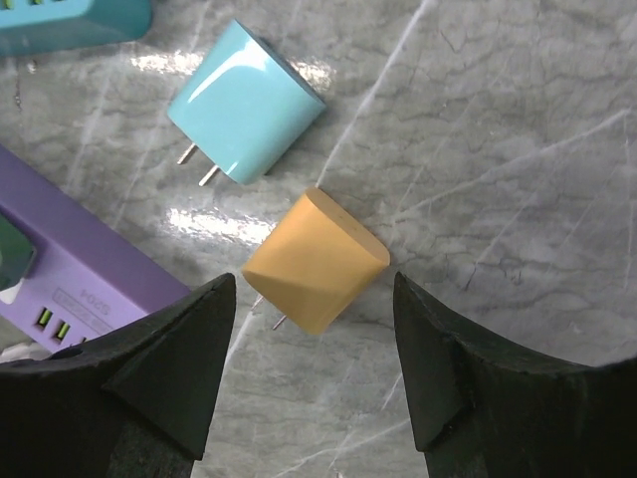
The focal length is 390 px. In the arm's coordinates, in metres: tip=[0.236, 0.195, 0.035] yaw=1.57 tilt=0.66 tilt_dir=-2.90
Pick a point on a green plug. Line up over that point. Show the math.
Green plug: at (16, 248)
Going straight down, the gripper lands at: (311, 285)
Error right in the image: about -0.112 m
Error up in the image: about 0.014 m
Image right, in the arm's axes = (cos(yaw), sin(yaw)) = (cos(1.57), sin(1.57)) = (0.001, 1.000)
Image up, in the arm's axes = (-sin(yaw), cos(yaw)) = (-1.000, 0.001)
Move = error right * image right + error up * image up = -0.112 * (0.001, 1.000) + 0.014 * (-1.000, 0.001) = (-0.014, -0.112) m
Target = tip + move = (0.236, 0.195) + (-0.014, -0.112) = (0.222, 0.083) m
Distance to move = sqrt((-0.014)^2 + (-0.112)^2) = 0.113 m
Already lined up (within 0.02 m)? 0.113 >= 0.02, so no
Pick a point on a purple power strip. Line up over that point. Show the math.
Purple power strip: at (96, 284)
Going straight down, the gripper lands at: (311, 285)
Error right in the image: about -0.089 m
Error up in the image: about -0.003 m
Image right, in the arm's axes = (cos(yaw), sin(yaw)) = (cos(1.57), sin(1.57)) = (0.001, 1.000)
Image up, in the arm's axes = (-sin(yaw), cos(yaw)) = (-1.000, 0.001)
Move = error right * image right + error up * image up = -0.089 * (0.001, 1.000) + (-0.003) * (-1.000, 0.001) = (0.003, -0.089) m
Target = tip + move = (0.236, 0.195) + (0.003, -0.089) = (0.239, 0.106) m
Distance to move = sqrt(0.003^2 + (-0.089)^2) = 0.089 m
Already lined up (within 0.02 m)? 0.089 >= 0.02, so no
